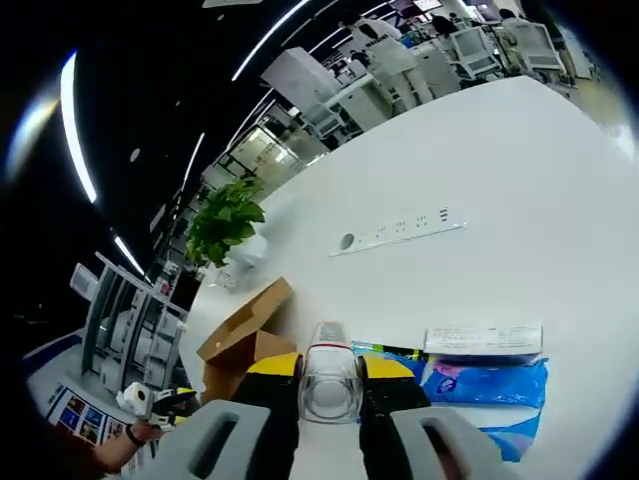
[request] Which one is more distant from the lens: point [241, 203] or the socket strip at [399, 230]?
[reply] point [241, 203]
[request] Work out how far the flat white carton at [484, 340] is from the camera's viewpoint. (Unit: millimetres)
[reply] 134 millimetres
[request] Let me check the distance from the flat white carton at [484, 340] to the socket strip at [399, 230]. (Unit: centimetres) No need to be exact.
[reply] 26 centimetres
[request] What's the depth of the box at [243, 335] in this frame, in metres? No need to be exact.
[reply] 0.38 metres
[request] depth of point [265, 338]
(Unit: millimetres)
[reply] 335 millimetres
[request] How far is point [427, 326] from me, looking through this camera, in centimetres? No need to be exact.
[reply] 24 centimetres
